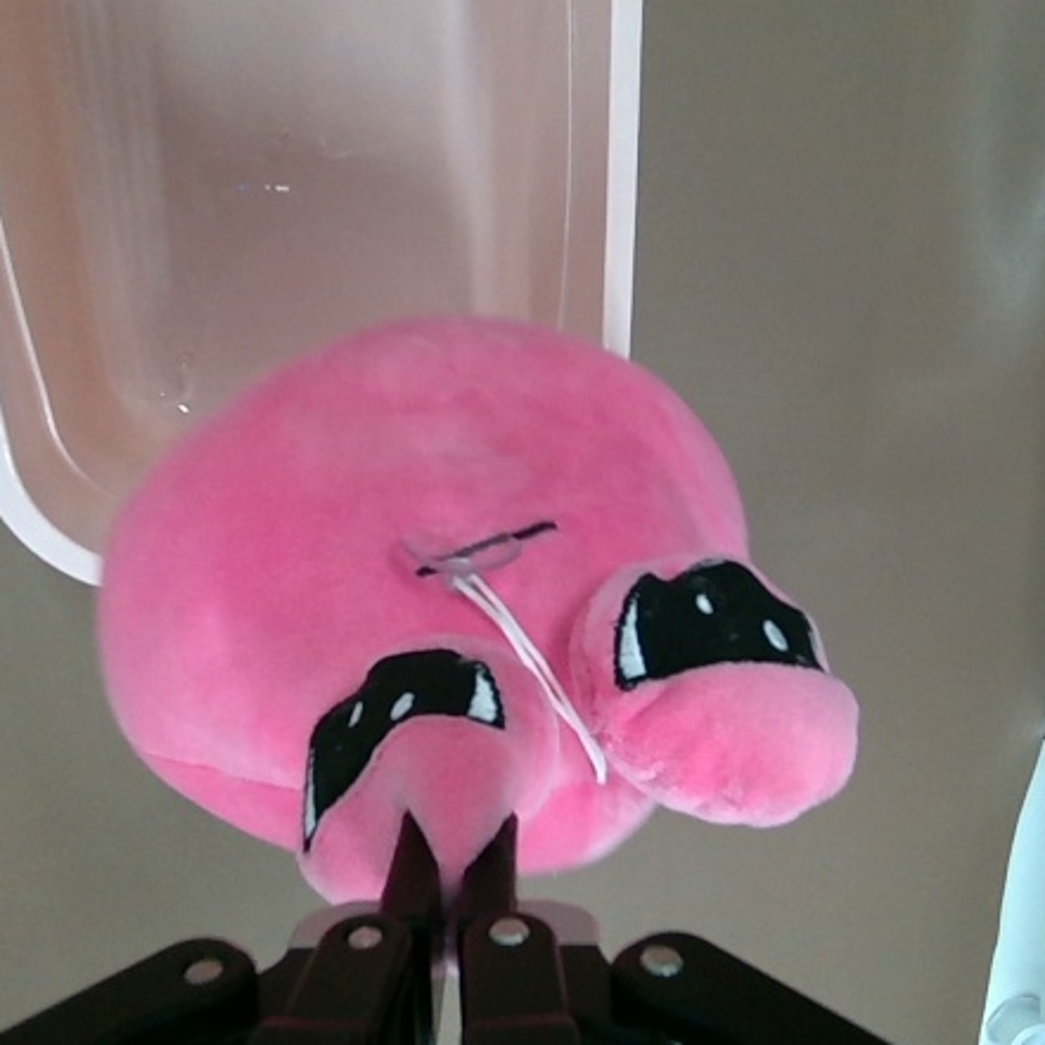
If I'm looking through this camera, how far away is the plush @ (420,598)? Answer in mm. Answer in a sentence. Along the camera's viewing axis, the plush @ (420,598) is 192 mm out.
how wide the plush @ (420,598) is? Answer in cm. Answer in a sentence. The real-world width of the plush @ (420,598) is close to 15.0 cm.
